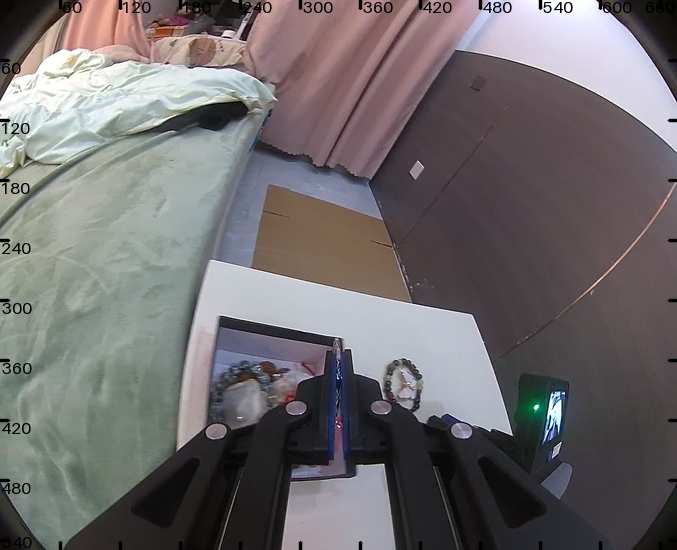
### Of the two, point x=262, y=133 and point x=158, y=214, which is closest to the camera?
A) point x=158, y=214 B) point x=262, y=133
A

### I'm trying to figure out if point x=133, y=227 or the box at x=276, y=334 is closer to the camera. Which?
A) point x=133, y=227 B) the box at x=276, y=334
B

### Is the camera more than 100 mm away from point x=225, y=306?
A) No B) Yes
B

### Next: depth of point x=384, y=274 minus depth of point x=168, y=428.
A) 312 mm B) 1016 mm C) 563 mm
B

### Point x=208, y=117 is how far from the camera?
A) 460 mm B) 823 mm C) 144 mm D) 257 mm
A

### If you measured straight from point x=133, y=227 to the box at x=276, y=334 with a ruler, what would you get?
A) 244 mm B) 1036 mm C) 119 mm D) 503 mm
A

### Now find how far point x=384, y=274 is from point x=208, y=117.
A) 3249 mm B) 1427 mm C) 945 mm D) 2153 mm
C

